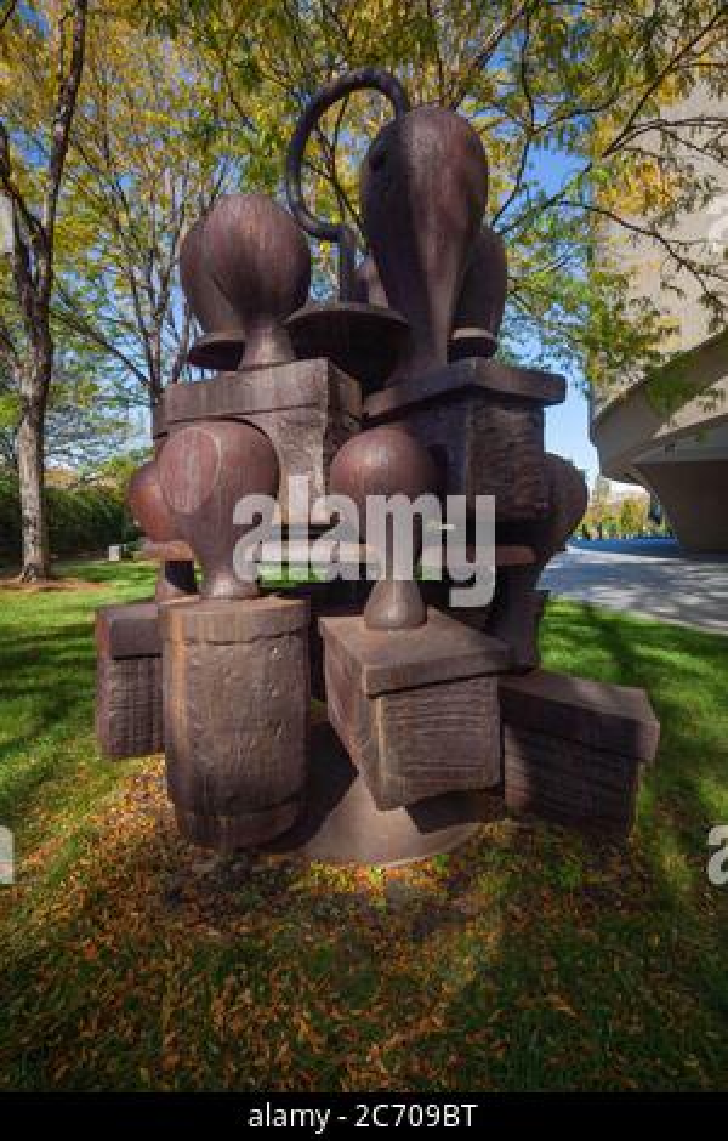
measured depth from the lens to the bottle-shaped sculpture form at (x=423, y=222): 2.054 m
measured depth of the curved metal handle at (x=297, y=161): 2.420 m
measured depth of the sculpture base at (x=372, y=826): 2.240 m
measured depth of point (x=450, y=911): 1.956 m
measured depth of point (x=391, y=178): 2.075 m
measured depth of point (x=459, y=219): 2.052 m
